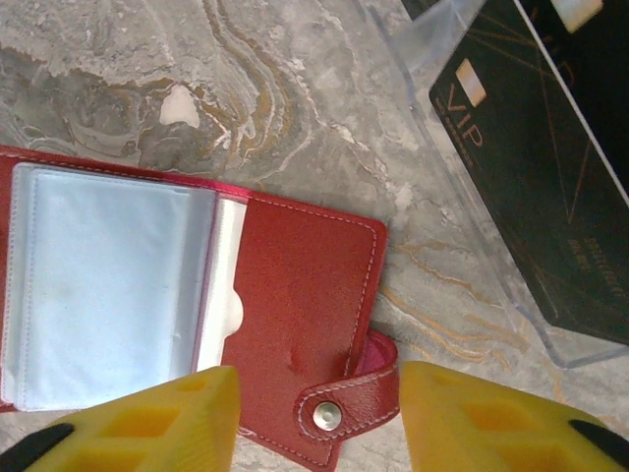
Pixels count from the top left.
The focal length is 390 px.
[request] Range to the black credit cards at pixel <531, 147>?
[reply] Roughly 9.1 cm.
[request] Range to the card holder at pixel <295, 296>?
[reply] Roughly 15.0 cm.
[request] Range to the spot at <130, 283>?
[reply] Roughly 14.8 cm.
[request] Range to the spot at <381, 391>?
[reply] Roughly 12.6 cm.
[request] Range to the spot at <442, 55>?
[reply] Roughly 12.9 cm.
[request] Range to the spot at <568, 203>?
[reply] Roughly 8.7 cm.
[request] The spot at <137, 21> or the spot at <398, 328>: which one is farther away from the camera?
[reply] The spot at <137, 21>.
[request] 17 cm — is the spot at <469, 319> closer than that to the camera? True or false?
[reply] True.
